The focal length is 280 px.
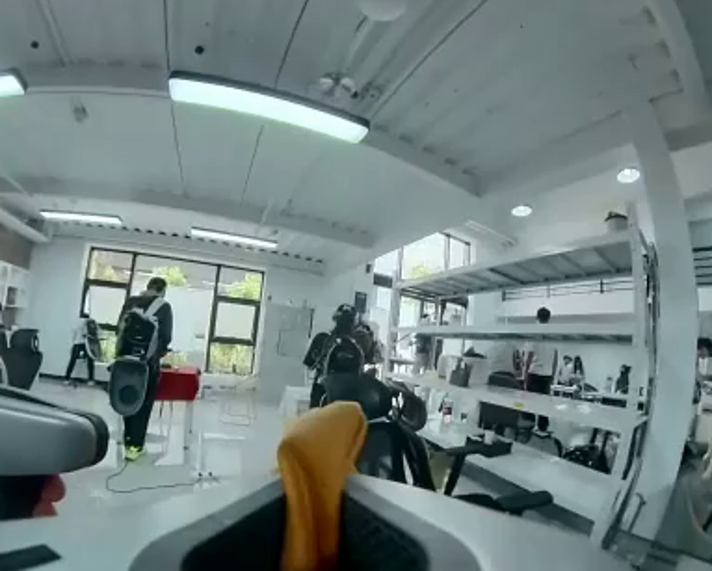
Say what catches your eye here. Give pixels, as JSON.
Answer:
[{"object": "orange fabric", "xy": [300, 553]}, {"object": "windows", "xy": [186, 318]}]

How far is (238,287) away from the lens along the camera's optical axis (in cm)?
511.1

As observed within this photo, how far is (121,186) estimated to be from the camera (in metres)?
2.761

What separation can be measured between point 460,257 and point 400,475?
7.582 metres

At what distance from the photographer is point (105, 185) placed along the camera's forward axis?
265.3 cm

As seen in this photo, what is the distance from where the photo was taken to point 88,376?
3.198 metres

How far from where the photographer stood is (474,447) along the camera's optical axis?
1.435m

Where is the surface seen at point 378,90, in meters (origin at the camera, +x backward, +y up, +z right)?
(-1.771, 1.324, 0.174)

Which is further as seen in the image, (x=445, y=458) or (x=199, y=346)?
(x=199, y=346)

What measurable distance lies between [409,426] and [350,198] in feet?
9.089

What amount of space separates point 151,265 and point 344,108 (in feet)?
14.894

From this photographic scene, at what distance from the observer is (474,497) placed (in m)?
1.230

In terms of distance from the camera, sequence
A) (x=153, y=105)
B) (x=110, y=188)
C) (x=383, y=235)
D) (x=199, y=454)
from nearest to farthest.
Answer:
(x=153, y=105) < (x=199, y=454) < (x=110, y=188) < (x=383, y=235)

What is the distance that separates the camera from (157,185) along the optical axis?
9.388 ft

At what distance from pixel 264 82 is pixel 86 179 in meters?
2.746

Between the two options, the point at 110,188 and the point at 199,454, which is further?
the point at 110,188

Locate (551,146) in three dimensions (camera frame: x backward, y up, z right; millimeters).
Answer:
(-1971, 1140, 1544)

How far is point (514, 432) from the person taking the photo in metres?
2.032
